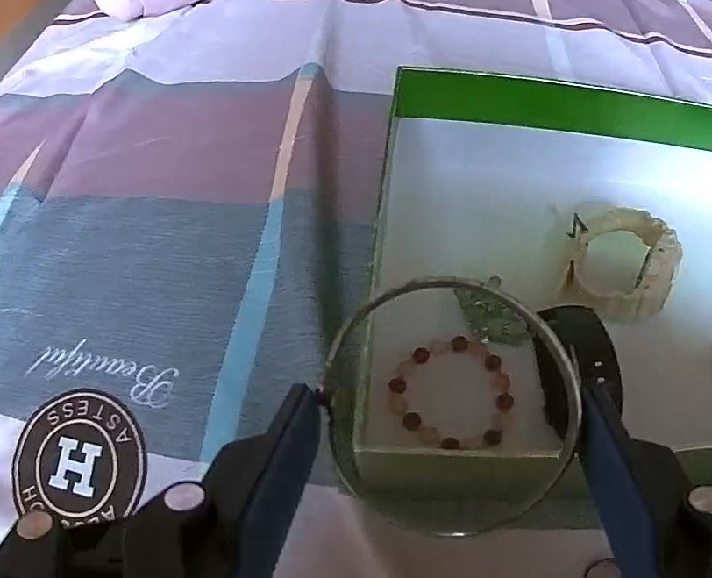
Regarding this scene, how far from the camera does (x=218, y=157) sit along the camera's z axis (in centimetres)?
34.4

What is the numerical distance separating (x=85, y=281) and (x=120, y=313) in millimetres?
37

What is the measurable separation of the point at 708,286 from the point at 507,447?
0.163 meters

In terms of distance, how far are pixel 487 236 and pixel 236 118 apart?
0.646 feet

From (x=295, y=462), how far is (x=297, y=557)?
5.48 inches

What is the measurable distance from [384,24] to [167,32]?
200 mm

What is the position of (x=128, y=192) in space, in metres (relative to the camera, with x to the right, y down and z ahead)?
(-0.152, -0.060, 0.330)

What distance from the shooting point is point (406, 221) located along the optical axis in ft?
0.998

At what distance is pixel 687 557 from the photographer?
6.0 cm

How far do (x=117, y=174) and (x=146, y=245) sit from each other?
0.238 feet

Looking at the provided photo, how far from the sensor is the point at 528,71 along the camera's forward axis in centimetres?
39.3

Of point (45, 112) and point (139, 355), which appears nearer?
point (139, 355)

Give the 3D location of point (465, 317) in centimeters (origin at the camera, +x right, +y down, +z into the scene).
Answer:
(5.5, 1.5, 26.8)

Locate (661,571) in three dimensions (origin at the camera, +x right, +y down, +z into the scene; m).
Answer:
(0.040, 0.041, 0.059)

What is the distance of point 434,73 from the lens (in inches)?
10.70

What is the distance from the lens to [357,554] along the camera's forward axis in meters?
0.209

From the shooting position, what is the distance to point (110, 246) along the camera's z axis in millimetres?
306

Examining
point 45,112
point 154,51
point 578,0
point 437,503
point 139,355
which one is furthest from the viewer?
point 578,0

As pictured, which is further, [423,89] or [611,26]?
[611,26]

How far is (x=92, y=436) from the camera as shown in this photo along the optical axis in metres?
0.242

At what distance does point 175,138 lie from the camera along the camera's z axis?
35.7cm

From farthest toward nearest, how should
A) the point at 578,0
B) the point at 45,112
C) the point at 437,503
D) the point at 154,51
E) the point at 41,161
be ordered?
the point at 578,0
the point at 154,51
the point at 45,112
the point at 41,161
the point at 437,503
